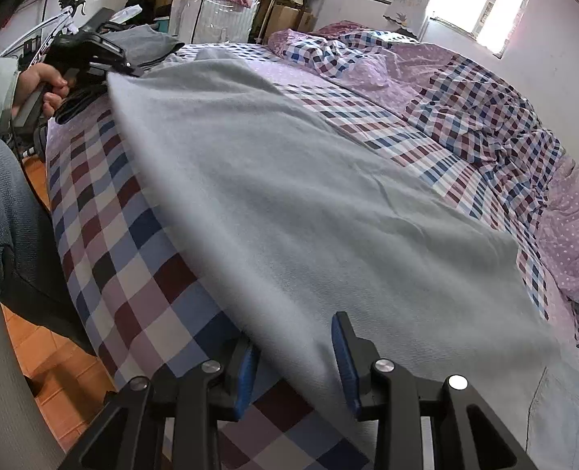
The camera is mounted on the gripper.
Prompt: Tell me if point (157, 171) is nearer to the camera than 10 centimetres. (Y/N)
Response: N

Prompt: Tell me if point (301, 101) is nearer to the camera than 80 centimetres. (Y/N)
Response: Y

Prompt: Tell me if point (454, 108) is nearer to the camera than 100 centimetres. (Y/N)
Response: Y

